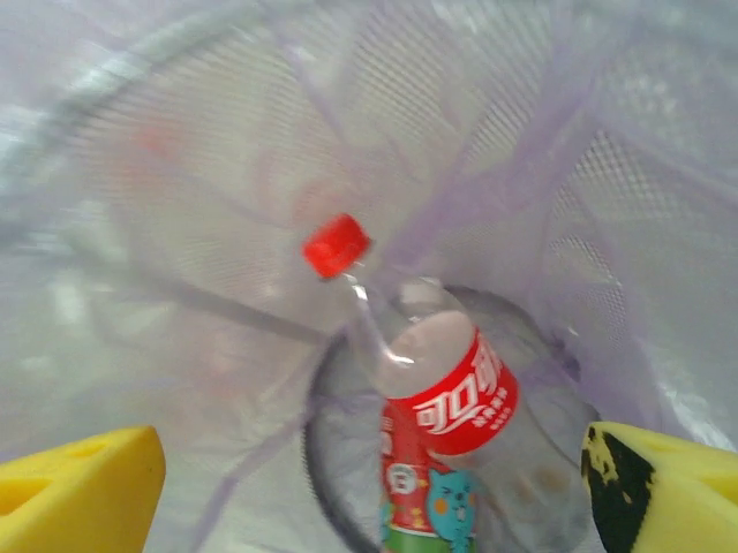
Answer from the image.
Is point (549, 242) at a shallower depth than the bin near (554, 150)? no
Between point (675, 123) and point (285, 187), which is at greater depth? point (285, 187)
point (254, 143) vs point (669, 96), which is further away point (254, 143)
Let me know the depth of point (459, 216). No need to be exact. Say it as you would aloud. twenty centimetres
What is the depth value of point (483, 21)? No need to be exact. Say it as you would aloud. ten centimetres
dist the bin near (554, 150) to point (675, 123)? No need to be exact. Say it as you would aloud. three centimetres
